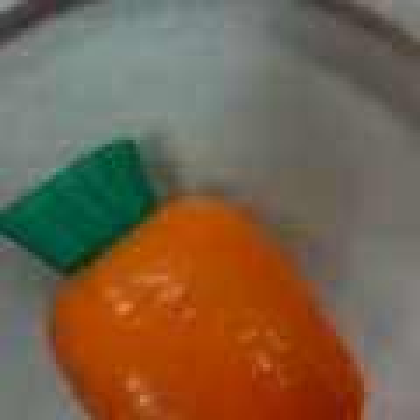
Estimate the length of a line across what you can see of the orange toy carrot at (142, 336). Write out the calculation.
Actual size ≈ 3.0 cm
Endpoints: (72, 381), (273, 255)
Size in pixels = √((273 - 72)² + (381 - 255)²) = 237 px
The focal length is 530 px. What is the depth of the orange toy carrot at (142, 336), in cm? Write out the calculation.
Depth = focal length × actual size / size in pixels = 530 × 3.0 / 237 = 6.7 cm
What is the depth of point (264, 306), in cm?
6.5
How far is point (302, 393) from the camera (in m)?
0.064
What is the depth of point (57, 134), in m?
0.084
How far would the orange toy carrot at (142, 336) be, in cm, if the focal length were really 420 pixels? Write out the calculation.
Depth = focal length × actual size / size in pixels = 420 × 3.0 / 237 = 5.3 cm
